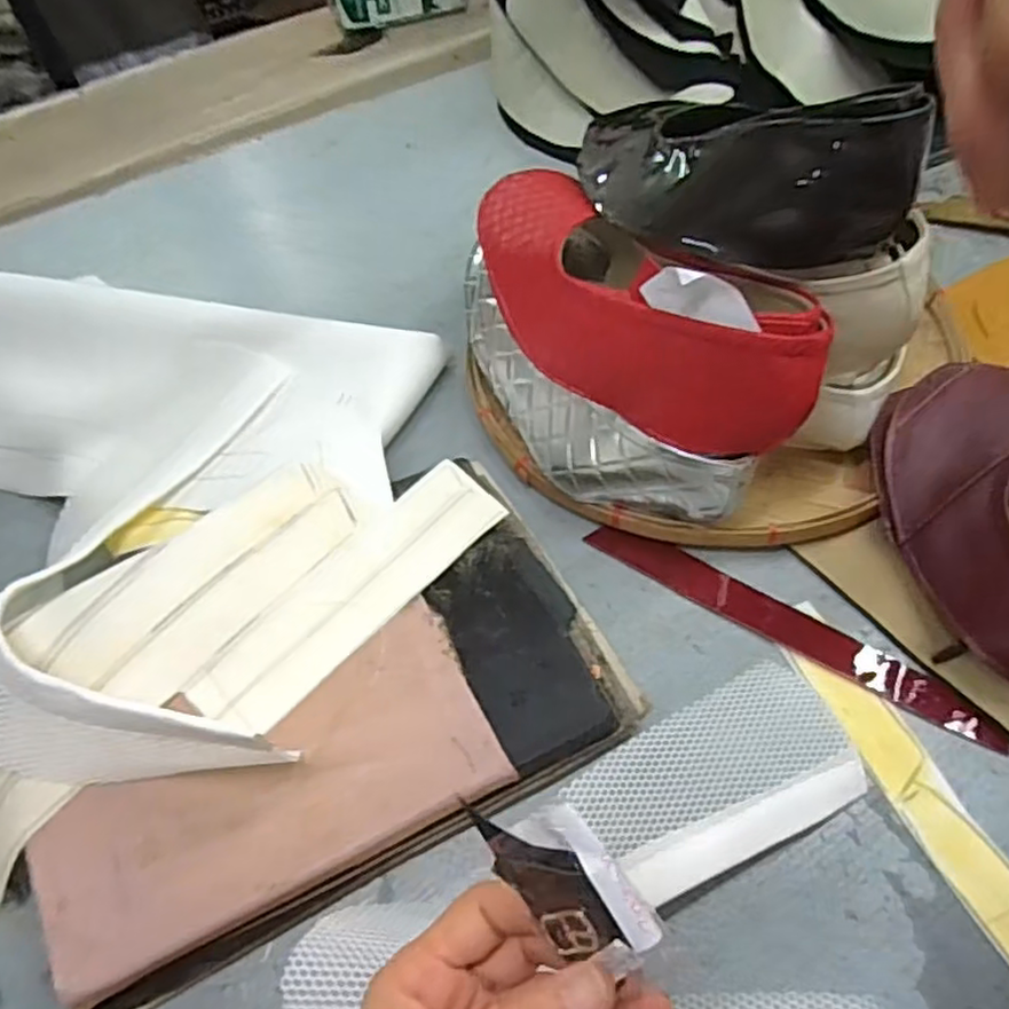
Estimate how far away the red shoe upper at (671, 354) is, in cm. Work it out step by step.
Opposite edges: (477, 233), (814, 405)
Physical span ≈ 22.1 cm
Apparent span = √((814 - 477)² + (405 - 233)²) = 378 px
Focal length ≈ 770 px
Distance from the camera = focal length × physical span / apparent span = 770 × 22.1 / 378 = 45.0 cm
